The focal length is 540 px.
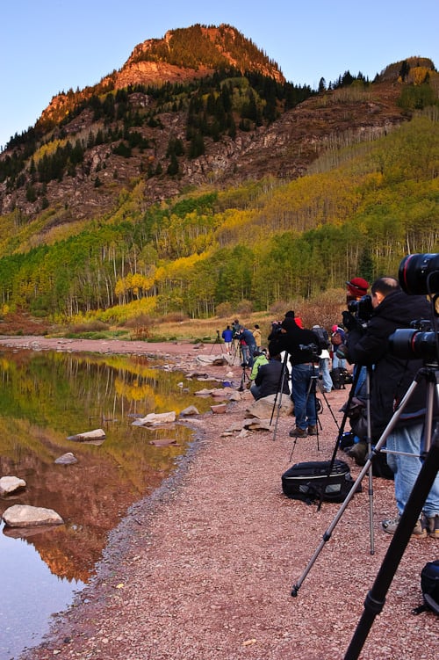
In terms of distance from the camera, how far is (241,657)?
335cm

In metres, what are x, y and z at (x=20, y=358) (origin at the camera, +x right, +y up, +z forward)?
(-13.63, -1.93, 36.91)

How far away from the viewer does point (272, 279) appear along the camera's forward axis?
5694cm

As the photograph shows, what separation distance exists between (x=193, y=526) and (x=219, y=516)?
0.37 meters

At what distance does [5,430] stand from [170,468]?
5967 millimetres

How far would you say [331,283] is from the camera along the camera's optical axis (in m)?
55.8

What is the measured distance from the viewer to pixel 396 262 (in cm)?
5647

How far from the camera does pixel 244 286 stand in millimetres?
61969

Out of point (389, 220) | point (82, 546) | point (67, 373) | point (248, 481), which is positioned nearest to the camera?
point (82, 546)

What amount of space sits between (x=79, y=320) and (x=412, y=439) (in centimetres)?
7181

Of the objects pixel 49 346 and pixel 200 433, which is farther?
pixel 49 346

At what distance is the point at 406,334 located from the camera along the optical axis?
2504 mm

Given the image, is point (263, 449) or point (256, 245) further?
point (256, 245)

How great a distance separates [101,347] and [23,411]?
29227mm

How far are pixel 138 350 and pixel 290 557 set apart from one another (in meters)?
35.8

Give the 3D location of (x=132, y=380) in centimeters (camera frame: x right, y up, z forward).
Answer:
(-376, -215, 2317)

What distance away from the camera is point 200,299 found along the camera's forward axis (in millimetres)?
64938

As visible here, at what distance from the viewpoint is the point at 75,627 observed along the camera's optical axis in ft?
13.8

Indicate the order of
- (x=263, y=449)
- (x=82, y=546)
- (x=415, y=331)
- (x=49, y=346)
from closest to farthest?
1. (x=415, y=331)
2. (x=82, y=546)
3. (x=263, y=449)
4. (x=49, y=346)

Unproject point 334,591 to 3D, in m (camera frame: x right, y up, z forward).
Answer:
(0.86, -1.94, 4.01)

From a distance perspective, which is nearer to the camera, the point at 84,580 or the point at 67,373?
the point at 84,580

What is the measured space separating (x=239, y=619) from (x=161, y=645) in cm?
57

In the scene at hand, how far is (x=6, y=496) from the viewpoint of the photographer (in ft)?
25.6
